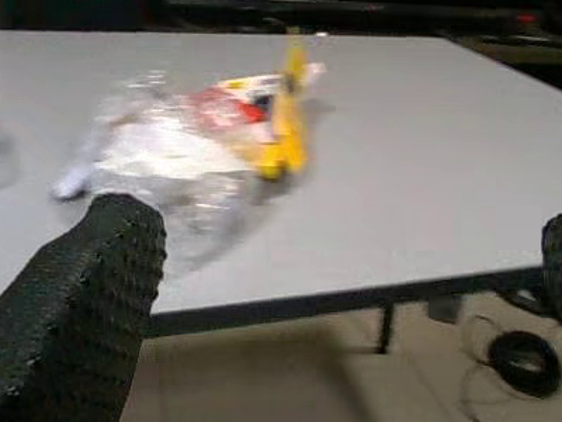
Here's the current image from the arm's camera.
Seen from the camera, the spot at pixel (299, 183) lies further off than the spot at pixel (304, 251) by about 8 centimetres.
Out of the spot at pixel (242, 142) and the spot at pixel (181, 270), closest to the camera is the spot at pixel (181, 270).
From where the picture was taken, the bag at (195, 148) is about 37 centimetres away.
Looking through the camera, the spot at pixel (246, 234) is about 37 centimetres away.
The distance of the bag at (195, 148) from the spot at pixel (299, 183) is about 10 centimetres.
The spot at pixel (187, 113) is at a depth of 40 centimetres.
